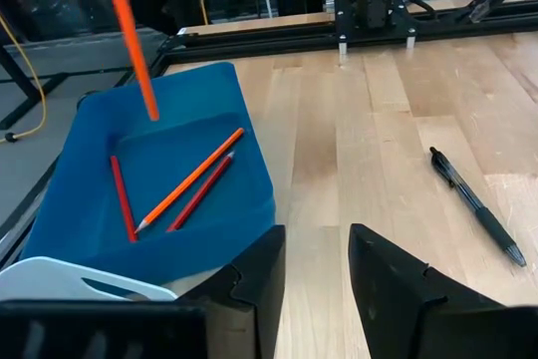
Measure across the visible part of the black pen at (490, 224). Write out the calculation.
Actual size ≈ 13.3 cm
Endpoints: (430, 150), (524, 265)
Size in the image = √((524 − 430)² + (265 − 150)²) = 149 px
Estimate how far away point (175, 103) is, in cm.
41.5
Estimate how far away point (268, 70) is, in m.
0.515
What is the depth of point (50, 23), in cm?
295.2
